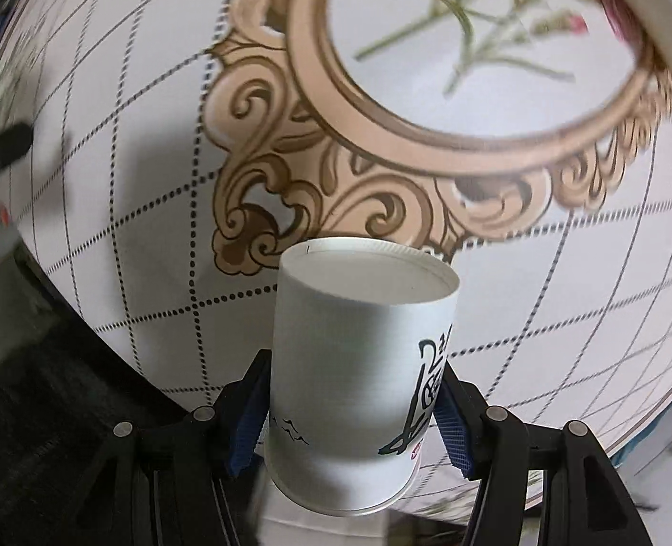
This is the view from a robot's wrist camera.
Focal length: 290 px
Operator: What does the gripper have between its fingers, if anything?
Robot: It has a white paper cup between its fingers.
Operator: Of the two, the white paper cup at x=356, y=376 and the point at x=434, y=447, which one is farther back?
Robot: the point at x=434, y=447
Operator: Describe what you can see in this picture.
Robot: A black two-fingered gripper is around an upside-down white paper cup with dark brush-style writing, above a white covering printed with dotted lines, a brown ornate frame and flowers.
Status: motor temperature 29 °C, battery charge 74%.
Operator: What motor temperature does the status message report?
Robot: 29 °C
Operator: In this picture, how far from the camera is the point at x=493, y=300?
Robot: ~109 millimetres
